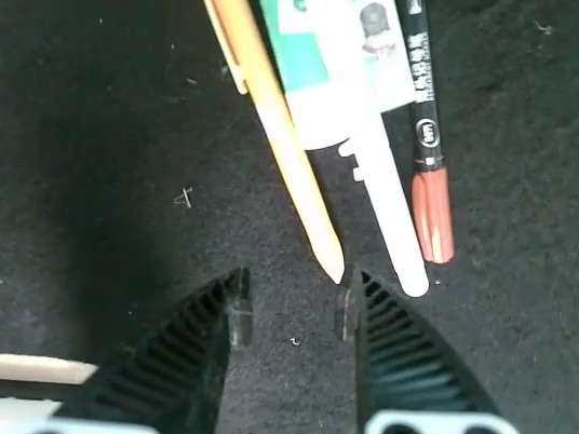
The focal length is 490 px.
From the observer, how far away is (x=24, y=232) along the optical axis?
0.648 ft

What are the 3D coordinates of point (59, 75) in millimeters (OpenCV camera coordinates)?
(-86, -53, 180)

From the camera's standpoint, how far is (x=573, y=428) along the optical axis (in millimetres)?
273

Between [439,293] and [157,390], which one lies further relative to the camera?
[439,293]

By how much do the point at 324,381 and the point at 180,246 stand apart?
9.7cm

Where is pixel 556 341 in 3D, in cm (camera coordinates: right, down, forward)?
(13.2, 6.2, 25.1)

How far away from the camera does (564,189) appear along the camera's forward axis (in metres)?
0.23

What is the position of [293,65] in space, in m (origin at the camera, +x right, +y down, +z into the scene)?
(0.001, -0.055, 0.176)

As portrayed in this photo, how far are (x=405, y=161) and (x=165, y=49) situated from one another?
10.7cm

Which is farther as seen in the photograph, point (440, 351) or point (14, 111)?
point (14, 111)

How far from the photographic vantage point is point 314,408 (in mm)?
244

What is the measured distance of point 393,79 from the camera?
0.611 ft

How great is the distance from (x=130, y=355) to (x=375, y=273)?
145mm

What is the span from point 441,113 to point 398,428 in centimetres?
15.6

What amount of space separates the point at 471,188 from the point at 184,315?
153 millimetres

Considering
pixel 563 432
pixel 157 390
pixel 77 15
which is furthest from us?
pixel 563 432

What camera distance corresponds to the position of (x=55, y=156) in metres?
0.19

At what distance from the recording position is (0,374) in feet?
0.71

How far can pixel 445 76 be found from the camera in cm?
20.2

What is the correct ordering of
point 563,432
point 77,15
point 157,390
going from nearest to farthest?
point 157,390 < point 77,15 < point 563,432

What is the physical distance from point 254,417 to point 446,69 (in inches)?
7.10

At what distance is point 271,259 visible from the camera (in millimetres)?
215
